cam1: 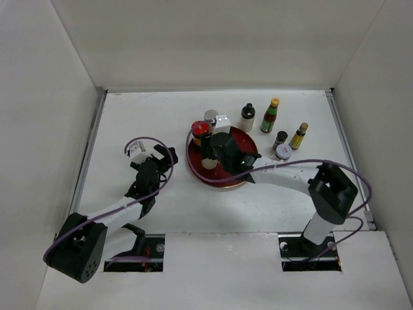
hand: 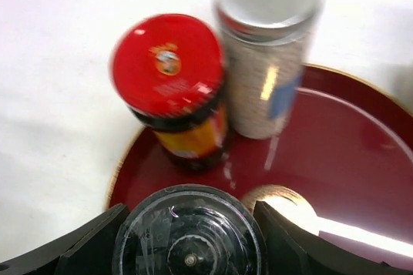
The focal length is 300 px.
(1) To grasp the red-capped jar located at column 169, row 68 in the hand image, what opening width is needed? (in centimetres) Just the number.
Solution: 5.7
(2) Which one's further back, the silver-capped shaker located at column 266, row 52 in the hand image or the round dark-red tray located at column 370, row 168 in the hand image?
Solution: round dark-red tray
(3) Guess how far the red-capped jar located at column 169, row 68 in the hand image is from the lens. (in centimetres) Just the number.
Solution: 16.9
